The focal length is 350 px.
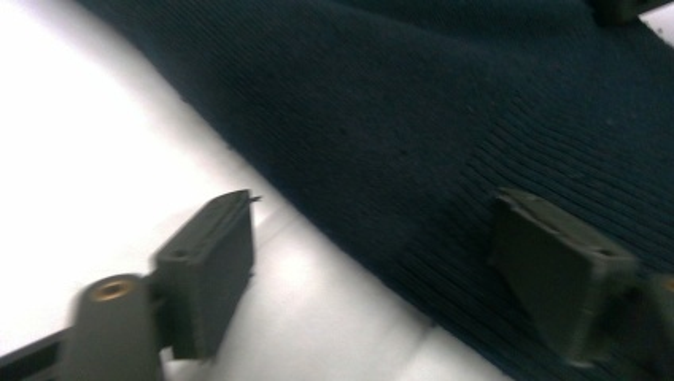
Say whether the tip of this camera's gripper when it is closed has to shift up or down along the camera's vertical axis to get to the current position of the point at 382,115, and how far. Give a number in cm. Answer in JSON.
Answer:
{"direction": "up", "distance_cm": 3.1}

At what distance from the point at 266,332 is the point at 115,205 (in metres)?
0.06

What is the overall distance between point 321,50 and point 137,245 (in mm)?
86

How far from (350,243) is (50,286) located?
85mm

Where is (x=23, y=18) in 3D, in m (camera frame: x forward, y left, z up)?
(0.139, 0.127, 0.070)

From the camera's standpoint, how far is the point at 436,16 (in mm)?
174

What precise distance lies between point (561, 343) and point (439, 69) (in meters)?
0.09

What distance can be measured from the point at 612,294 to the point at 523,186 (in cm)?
4.4

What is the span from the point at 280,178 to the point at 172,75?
2.23 inches

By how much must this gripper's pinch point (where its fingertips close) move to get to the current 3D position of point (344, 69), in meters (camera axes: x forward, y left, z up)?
(0.002, 0.007, 0.048)

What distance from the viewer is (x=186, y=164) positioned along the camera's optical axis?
118mm

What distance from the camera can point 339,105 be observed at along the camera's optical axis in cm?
10.9

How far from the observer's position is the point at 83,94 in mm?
128

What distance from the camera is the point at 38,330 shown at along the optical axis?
9.0 cm

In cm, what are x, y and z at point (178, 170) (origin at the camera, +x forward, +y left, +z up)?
(12.0, 5.6, 0.7)

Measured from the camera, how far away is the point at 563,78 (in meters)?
0.14

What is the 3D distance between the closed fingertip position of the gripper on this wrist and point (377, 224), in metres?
0.02

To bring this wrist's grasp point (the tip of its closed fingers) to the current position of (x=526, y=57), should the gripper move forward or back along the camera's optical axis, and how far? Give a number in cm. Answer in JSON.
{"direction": "forward", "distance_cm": 2.9}

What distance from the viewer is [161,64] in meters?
0.12

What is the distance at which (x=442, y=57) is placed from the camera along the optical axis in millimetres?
126

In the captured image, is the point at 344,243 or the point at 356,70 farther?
the point at 356,70

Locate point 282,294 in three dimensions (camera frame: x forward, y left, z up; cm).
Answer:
(10.5, 1.7, -3.2)

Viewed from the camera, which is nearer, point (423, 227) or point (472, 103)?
point (423, 227)

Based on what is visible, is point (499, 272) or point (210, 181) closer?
point (499, 272)

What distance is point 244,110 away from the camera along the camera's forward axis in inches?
4.23
